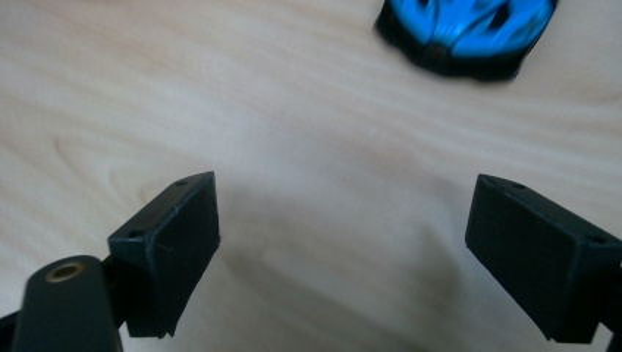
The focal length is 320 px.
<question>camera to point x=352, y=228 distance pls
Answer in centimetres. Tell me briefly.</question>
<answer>From the viewpoint of this photo, point x=352, y=228 is 11cm away.</answer>
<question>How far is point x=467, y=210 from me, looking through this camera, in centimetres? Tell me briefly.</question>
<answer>From the viewpoint of this photo, point x=467, y=210 is 12cm away.</answer>
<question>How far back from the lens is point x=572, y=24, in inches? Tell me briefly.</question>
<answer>The range from the camera to point x=572, y=24 is 6in.</answer>
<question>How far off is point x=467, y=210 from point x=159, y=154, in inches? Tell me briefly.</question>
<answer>As the crow flies, point x=159, y=154 to point x=467, y=210 is 5in.</answer>
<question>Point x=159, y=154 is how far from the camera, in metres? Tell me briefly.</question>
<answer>The z-distance from the camera to point x=159, y=154 is 0.13m.</answer>
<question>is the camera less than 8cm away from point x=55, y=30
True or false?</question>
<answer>false</answer>
